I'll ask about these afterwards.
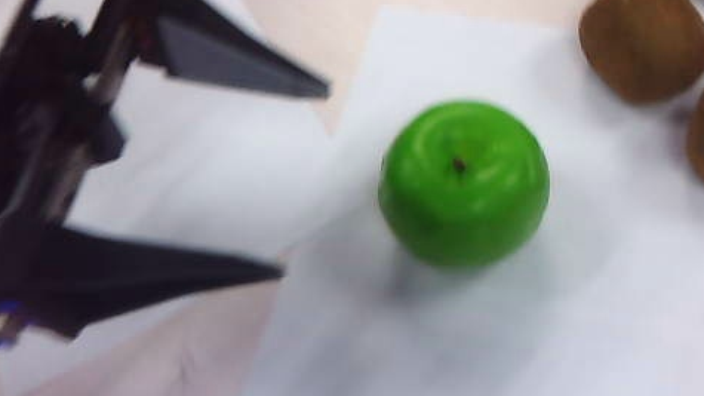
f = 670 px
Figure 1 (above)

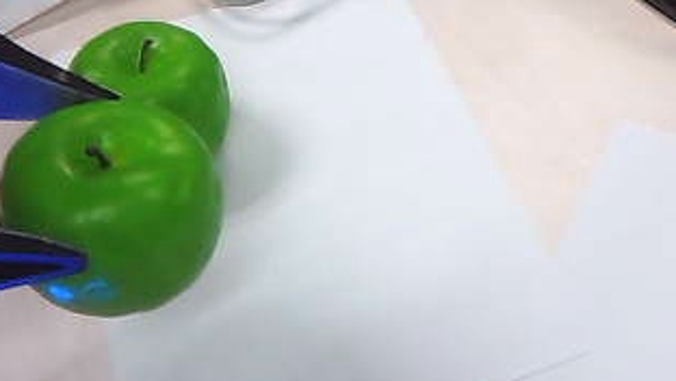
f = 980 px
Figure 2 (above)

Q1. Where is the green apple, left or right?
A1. Left.

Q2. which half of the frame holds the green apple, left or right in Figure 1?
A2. Right.

